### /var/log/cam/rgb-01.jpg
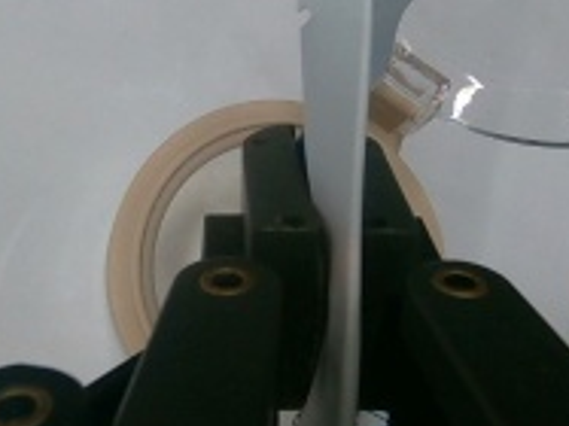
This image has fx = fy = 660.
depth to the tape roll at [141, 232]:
14.8 centimetres.
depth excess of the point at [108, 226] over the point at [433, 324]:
16.4 centimetres.
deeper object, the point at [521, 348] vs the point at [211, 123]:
The point at [211, 123].
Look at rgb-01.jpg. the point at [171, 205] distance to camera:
15.7 centimetres.
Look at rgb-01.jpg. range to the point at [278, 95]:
26.5 centimetres.
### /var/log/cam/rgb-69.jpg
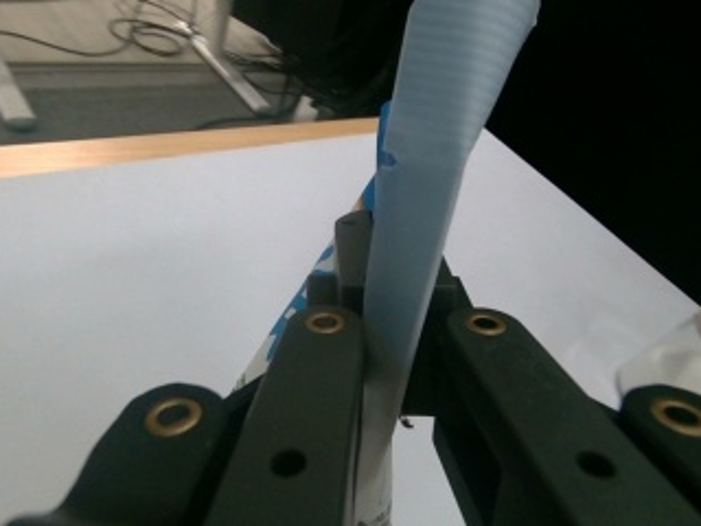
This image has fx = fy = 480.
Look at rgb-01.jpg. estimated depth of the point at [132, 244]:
14.8 centimetres.
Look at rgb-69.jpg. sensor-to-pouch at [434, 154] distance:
6.6 centimetres.
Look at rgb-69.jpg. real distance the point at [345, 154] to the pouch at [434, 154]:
39.3 centimetres.
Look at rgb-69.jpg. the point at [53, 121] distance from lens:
128.3 centimetres.
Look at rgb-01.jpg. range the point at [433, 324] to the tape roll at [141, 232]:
9.0 centimetres.
